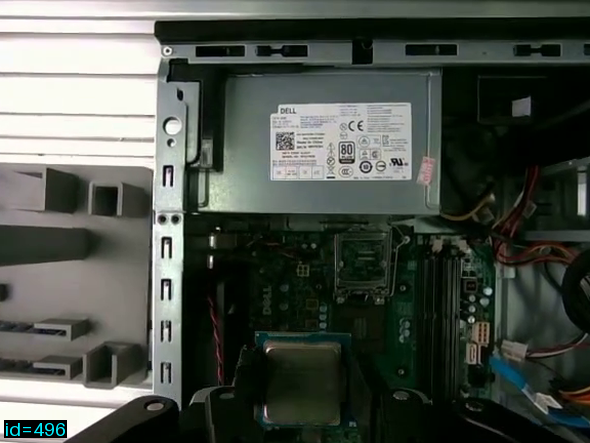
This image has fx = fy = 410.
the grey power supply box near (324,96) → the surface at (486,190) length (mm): 162
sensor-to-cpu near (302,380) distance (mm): 152
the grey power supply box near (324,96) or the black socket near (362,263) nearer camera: grey power supply box
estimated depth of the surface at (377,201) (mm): 225
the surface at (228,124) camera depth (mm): 228
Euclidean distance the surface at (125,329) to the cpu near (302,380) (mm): 285
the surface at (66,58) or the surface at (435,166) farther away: surface at (66,58)
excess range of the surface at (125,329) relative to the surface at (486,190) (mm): 68
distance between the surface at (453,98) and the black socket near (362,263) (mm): 163
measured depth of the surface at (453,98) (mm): 251
